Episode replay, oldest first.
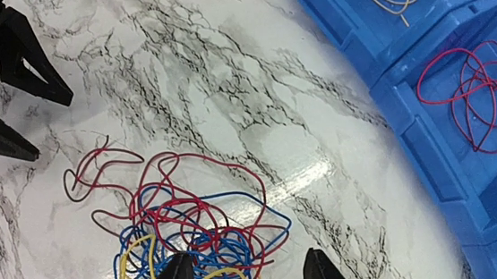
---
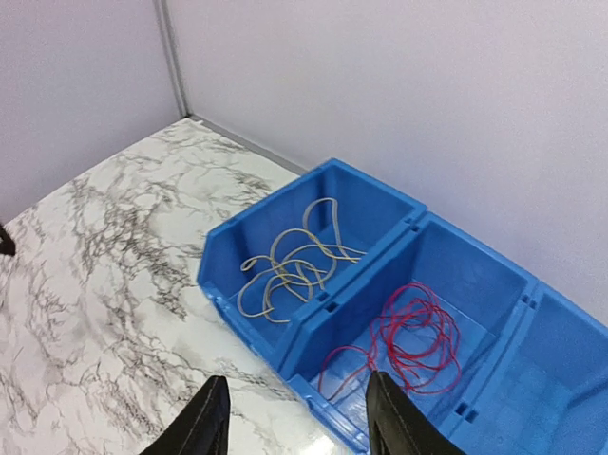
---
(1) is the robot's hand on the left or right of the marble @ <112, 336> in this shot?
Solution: Right
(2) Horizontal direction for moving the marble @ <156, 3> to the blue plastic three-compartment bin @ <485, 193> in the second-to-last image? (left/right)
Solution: Right
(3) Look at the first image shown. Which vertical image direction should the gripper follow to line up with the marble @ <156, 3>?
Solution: Up
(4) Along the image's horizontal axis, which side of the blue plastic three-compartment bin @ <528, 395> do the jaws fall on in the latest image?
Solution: Left
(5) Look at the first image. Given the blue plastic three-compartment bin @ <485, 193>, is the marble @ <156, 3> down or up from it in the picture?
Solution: Up
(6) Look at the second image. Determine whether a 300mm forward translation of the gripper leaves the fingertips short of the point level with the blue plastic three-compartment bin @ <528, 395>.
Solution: No
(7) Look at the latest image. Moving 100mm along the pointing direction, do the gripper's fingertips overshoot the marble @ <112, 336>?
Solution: No
